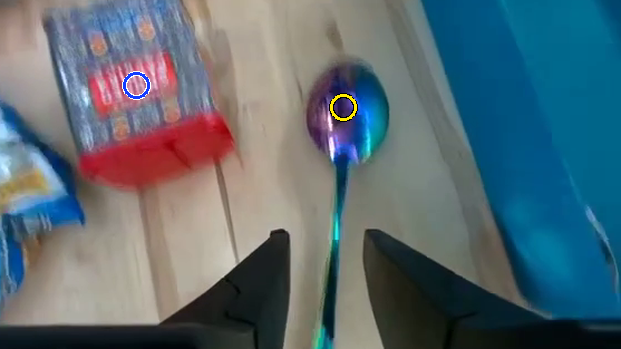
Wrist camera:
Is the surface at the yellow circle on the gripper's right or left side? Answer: Right.
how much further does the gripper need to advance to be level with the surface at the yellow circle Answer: About 9.0 cm.
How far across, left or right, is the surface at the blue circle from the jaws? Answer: 8.2 cm to the left.
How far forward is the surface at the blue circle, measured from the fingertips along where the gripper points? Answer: About 6.9 cm.
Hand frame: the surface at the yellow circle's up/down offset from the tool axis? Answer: 3.0 cm up.
